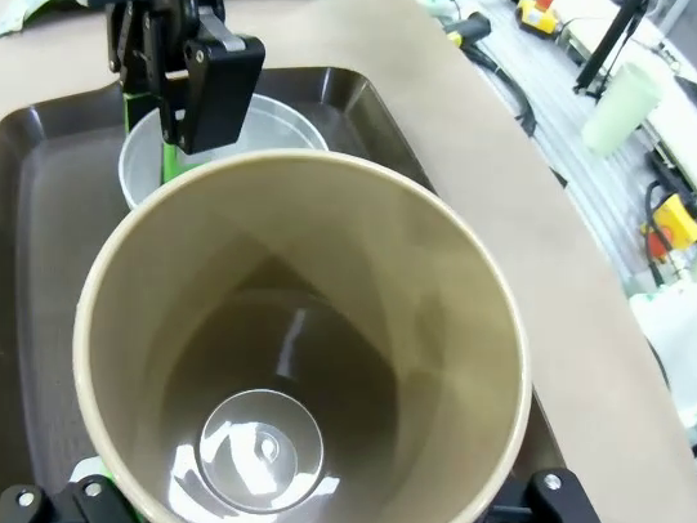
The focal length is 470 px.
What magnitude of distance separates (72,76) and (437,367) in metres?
0.38

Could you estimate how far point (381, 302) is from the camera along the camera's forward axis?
0.13m

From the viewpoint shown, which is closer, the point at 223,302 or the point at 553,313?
the point at 223,302

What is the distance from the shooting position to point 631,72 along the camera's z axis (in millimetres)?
615

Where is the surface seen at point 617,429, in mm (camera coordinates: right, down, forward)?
(192, 116, 278)

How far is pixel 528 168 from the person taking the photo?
0.40 m

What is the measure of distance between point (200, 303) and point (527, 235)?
28.9cm

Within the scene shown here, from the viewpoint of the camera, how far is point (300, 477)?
16.2cm

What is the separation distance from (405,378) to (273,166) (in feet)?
0.23

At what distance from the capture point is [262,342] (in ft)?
0.52

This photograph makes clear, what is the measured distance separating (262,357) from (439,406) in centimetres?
7.3

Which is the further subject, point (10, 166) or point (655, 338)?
point (655, 338)

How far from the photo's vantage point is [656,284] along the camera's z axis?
0.52 meters

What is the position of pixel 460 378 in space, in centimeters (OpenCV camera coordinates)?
(2.8, 2.8, 11.0)

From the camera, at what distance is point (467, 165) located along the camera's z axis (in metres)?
0.37

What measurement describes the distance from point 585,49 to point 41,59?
39.25 inches

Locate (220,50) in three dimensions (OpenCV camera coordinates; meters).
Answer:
(-0.048, -0.082, 0.163)

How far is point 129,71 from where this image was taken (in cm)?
22.5

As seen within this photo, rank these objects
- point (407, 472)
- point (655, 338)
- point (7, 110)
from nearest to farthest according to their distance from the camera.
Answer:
point (407, 472) → point (7, 110) → point (655, 338)

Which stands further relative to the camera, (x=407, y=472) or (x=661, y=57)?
(x=661, y=57)

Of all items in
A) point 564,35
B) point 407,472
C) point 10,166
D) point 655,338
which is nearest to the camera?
point 407,472

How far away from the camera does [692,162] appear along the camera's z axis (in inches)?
28.15

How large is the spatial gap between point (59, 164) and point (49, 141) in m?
0.03
